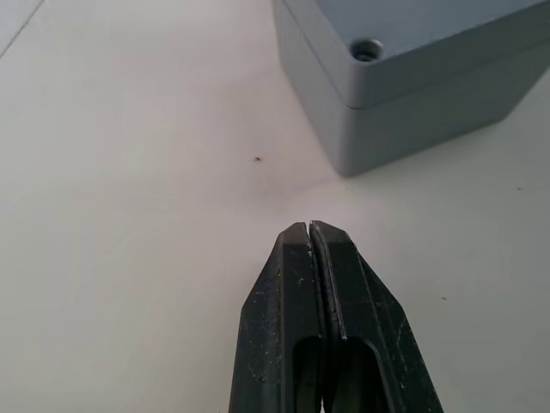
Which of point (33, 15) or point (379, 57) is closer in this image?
point (379, 57)

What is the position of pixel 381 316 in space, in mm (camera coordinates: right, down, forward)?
(19, 20, 61)

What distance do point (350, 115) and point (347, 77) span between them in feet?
0.05

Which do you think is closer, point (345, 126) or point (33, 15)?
point (345, 126)

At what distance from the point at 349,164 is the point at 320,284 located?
7.7 centimetres

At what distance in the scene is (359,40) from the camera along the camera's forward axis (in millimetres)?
98

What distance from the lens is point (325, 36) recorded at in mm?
97

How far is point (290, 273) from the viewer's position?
67 millimetres

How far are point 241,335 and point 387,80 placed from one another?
76 millimetres

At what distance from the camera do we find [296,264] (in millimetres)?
69

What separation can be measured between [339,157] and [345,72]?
4.4cm

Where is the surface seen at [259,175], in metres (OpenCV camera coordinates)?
(-0.007, -0.013, 0.148)

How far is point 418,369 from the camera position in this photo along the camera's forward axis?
0.05 m

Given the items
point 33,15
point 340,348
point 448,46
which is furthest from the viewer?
point 33,15

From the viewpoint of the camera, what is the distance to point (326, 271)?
0.07 m

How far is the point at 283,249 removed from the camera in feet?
0.24

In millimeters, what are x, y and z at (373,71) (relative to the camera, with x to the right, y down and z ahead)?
(26, -35, 89)

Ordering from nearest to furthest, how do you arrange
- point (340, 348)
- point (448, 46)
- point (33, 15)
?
point (340, 348)
point (448, 46)
point (33, 15)

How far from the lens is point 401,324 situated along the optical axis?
60 mm

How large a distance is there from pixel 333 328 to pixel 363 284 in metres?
0.01

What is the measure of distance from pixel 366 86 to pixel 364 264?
0.05 m

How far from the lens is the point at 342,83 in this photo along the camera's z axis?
0.10 metres
